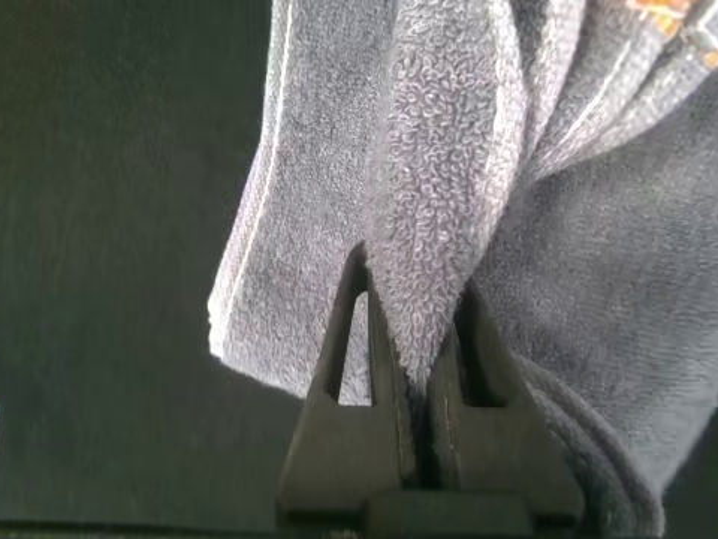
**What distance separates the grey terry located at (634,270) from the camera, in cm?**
Roughly 16.3 centimeters from the viewpoint.

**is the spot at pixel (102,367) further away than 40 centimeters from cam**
no

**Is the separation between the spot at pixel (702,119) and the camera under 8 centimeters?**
no

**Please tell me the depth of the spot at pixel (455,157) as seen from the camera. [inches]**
The depth is 4.3 inches.

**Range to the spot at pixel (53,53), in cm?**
The spot at pixel (53,53) sits about 18.9 centimeters away.

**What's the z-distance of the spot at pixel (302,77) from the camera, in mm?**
The spot at pixel (302,77) sits about 162 millimeters away.

